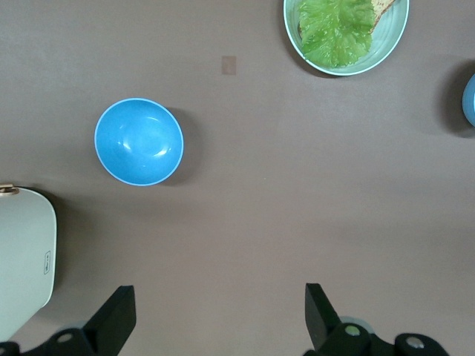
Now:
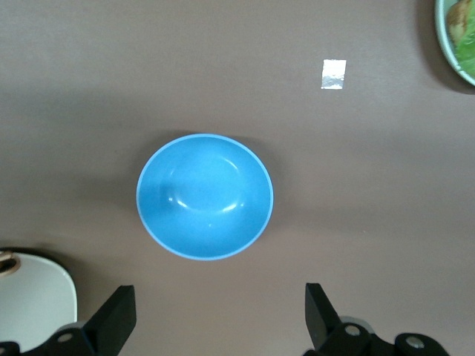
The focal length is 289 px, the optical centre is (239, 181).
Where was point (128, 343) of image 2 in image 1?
[94, 266]
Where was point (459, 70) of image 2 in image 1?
[305, 59]
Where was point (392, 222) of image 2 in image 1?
[285, 170]
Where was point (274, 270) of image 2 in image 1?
[200, 207]
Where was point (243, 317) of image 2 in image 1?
[180, 246]
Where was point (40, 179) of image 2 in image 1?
[36, 136]
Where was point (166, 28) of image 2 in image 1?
[119, 37]
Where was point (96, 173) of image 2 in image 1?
[73, 132]
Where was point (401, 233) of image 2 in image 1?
[293, 180]
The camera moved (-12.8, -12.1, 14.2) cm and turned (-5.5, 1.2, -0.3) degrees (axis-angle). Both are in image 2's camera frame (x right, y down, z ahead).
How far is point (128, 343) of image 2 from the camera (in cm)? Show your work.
Match in image 1: (94, 266)
Lens distortion: small
Corrected for the turn = (94, 266) rotated by (5.5, -1.2, 0.3) degrees = (89, 237)
Disparity in y = 237 - 343 = -106 px
Pixels from centre = 237 - 181 = 56 px
Depth = (focal length · move down - pixels from centre · move ahead) / disparity = (289 · (-12.1) - 56 · 14.2) / (-106) = (-3496.9 - 795.2) / (-106) = -4292.1 / (-106) = 40.5 cm
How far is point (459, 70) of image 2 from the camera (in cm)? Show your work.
Match in image 1: (305, 59)
Lens distortion: small
Corrected for the turn = (305, 59) rotated by (5.5, -1.2, 0.3) degrees = (302, 26)
Disparity in x = 302 - 459 = -157 px
Pixels from centre = 302 - 239 = 63 px
Depth = (focal length · move right - pixels from centre · move ahead) / disparity = (289 · (-12.8) - 63 · 14.2) / (-157) = (-3699.2 - 894.6) / (-157) = -4593.8 / (-157) = 29.3 cm
